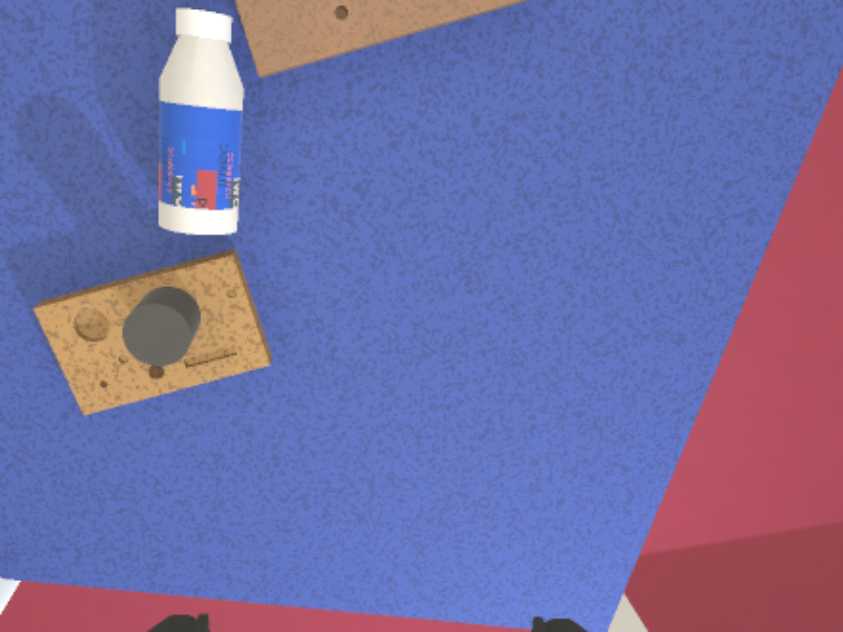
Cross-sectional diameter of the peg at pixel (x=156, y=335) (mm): 40
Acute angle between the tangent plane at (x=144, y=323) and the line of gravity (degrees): 90
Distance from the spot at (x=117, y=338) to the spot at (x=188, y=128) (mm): 149
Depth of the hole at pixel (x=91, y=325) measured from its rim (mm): 6
